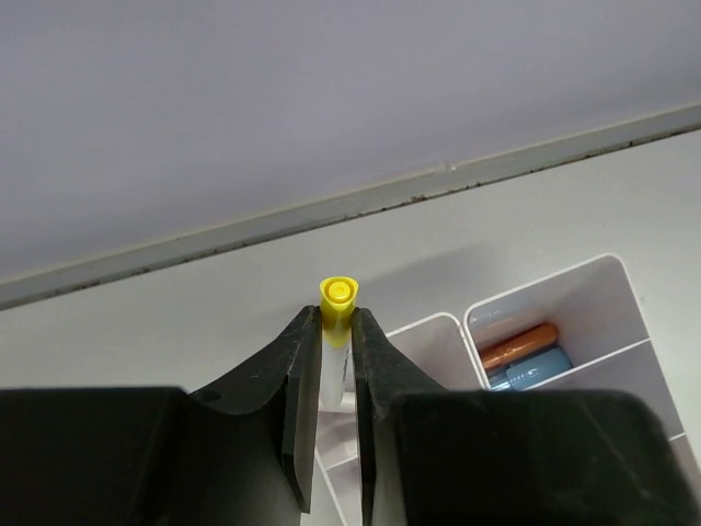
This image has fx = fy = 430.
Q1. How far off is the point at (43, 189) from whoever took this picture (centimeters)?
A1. 34.6 centimeters

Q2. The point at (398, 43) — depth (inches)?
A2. 12.0 inches

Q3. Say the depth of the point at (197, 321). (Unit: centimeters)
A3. 38.4 centimeters

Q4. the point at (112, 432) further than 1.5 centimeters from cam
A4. yes

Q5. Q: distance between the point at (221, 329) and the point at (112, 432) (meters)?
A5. 0.362 meters

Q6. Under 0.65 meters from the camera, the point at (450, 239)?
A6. yes

